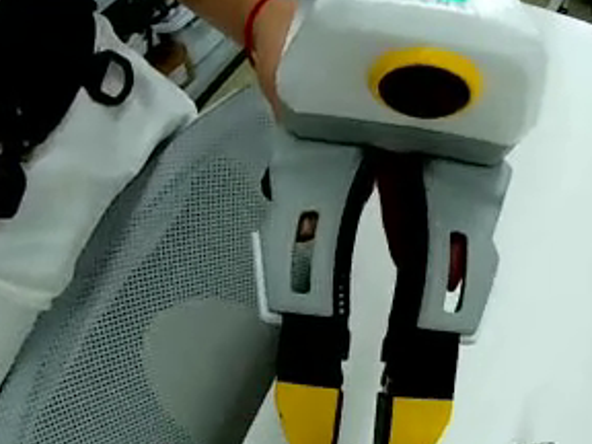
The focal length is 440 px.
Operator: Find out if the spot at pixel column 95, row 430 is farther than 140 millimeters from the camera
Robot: Yes.
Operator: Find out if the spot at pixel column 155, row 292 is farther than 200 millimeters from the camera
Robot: Yes.
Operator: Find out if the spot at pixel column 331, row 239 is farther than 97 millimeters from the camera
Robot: Yes.
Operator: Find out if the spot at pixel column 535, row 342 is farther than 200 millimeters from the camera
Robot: Yes.
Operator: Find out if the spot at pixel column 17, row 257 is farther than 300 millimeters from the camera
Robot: No.
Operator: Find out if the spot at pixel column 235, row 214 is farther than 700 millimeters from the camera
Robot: No.
